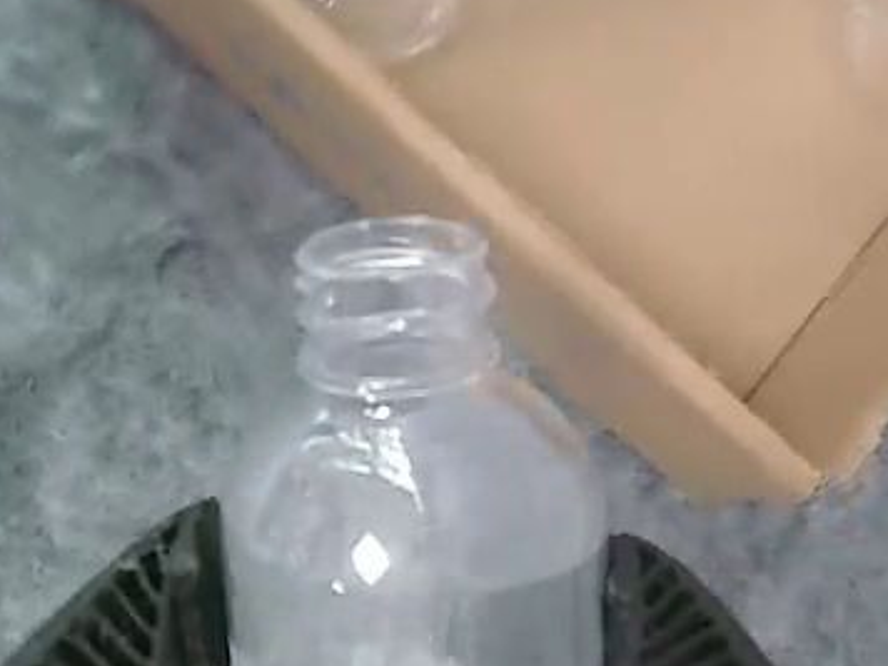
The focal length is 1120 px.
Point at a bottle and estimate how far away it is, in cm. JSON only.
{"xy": [415, 532], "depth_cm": 12.7}
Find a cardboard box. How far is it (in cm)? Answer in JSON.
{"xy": [742, 253], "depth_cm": 23.2}
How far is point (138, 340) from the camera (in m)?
0.217
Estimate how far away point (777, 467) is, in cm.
17.3
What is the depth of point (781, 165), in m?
0.235
